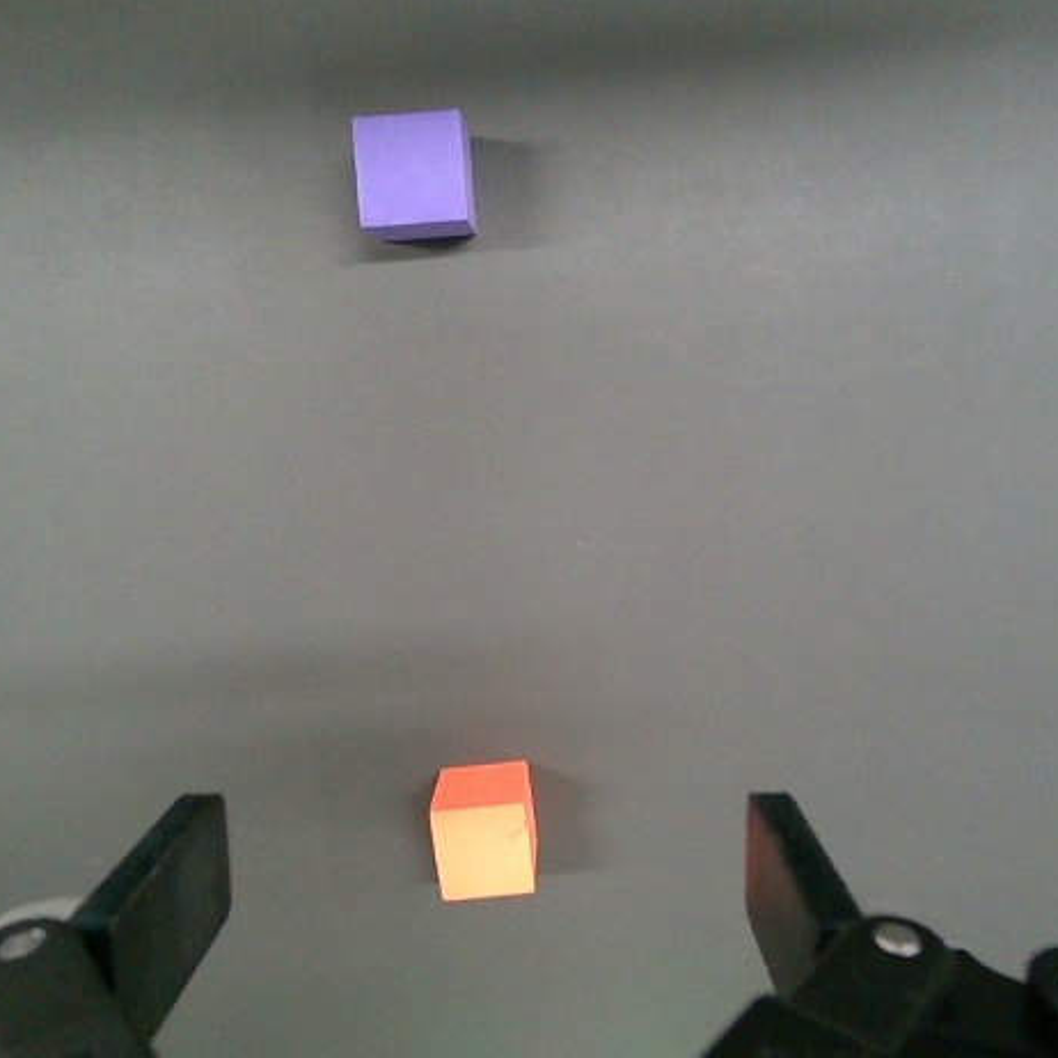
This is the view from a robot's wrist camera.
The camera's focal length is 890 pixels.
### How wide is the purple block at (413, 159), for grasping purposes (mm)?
The purple block at (413, 159) is approximately 63 millimeters in width.

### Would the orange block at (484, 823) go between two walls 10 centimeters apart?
yes

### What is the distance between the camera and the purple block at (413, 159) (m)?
The purple block at (413, 159) is at a depth of 0.495 meters.

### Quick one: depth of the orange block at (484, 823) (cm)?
In camera coordinates, the orange block at (484, 823) has a depth of 55.5 centimeters.

